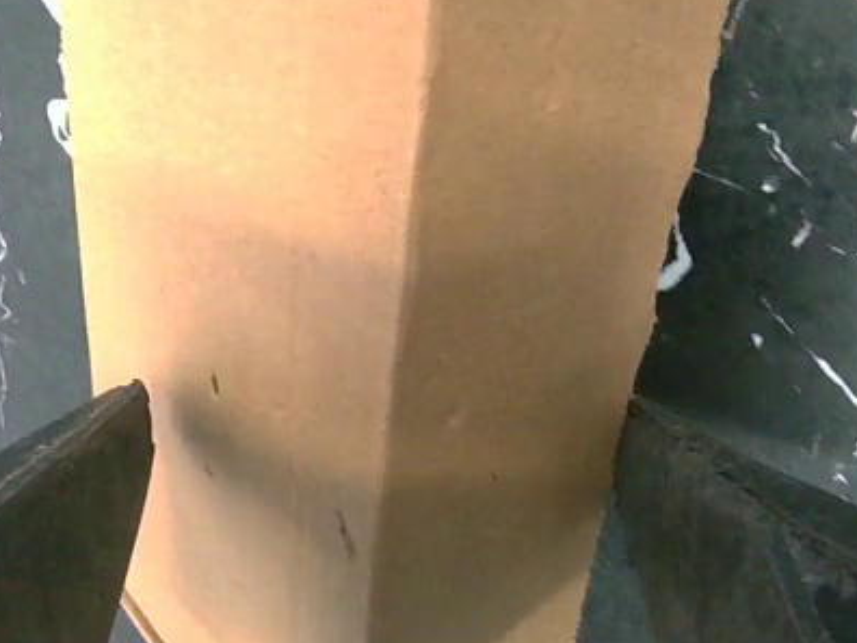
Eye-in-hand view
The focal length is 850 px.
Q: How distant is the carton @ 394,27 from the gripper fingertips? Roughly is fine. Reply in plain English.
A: The Euclidean distance from the gripper fingertips to the carton @ 394,27 is 8 centimetres.
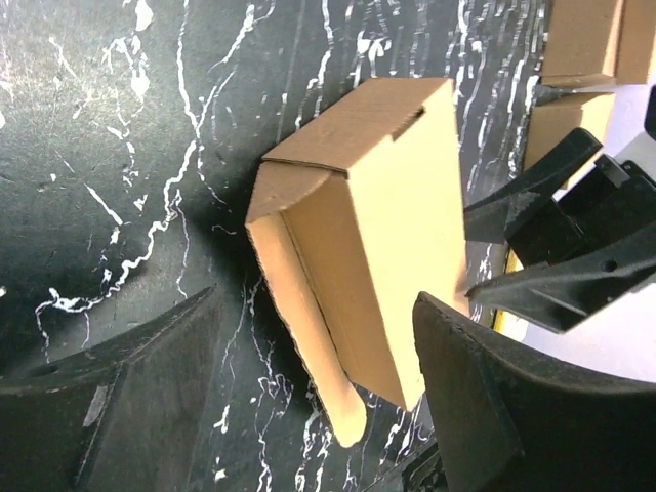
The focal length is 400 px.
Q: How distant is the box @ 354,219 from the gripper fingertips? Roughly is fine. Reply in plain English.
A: The Euclidean distance from the gripper fingertips to the box @ 354,219 is 4 centimetres.
